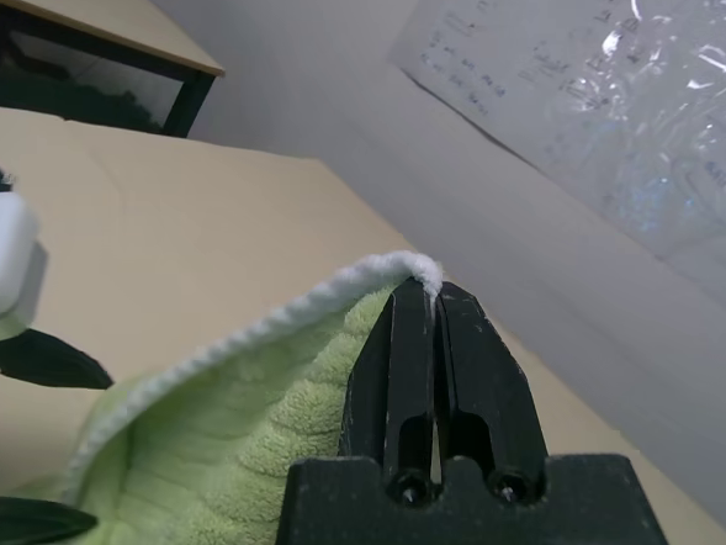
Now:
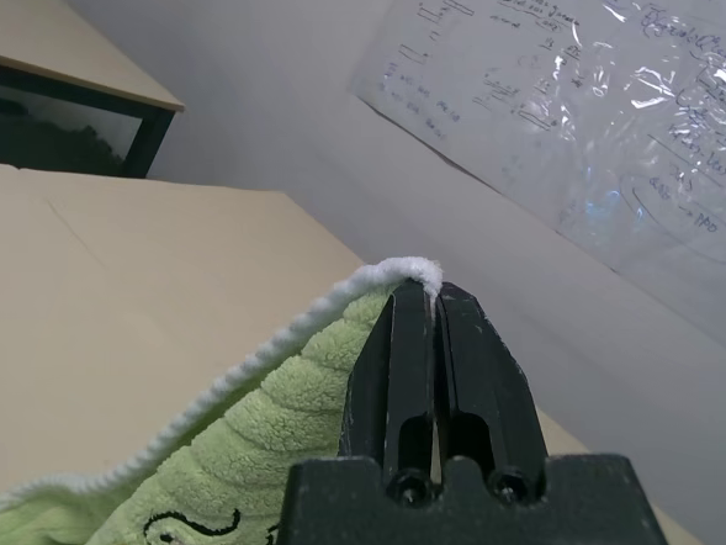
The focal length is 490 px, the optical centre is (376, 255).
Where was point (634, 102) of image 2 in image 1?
[693, 82]
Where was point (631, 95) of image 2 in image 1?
[691, 74]
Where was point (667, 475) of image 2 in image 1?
[699, 472]
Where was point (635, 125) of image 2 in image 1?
[693, 106]
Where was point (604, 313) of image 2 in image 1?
[644, 302]
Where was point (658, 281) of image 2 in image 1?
[705, 272]
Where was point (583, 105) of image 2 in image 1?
[638, 83]
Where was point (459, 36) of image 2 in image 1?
[509, 6]
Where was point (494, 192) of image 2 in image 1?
[536, 172]
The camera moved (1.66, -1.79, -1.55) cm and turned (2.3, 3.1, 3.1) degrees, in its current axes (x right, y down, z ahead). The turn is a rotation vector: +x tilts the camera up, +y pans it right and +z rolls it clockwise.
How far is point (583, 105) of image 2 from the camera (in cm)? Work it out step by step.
Match in image 1: (638, 83)
Lens distortion: small
Without the rotation = (638, 83) rotated by (-2.3, -3.1, -3.1) degrees = (593, 96)
Disparity in x = 593 − 583 = 10 px
Pixels from centre = 593 − 376 = 217 px
Depth = (focal length × move right − pixels from centre × move ahead) ÷ disparity = (490 × 1.66 − 217 × (-1.55)) ÷ 10 = (813.4 − (-336.35)) ÷ 10 = 1149.75 ÷ 10 = 115.0 cm
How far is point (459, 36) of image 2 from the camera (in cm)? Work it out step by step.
Match in image 1: (509, 6)
Lens distortion: small
Without the rotation = (509, 6) rotated by (-2.3, -3.1, -3.1) degrees = (466, 27)
Disparity in y = 27 − 36 = -9 px, too small to triangulate
Depth by eye ≈ 126.8 cm
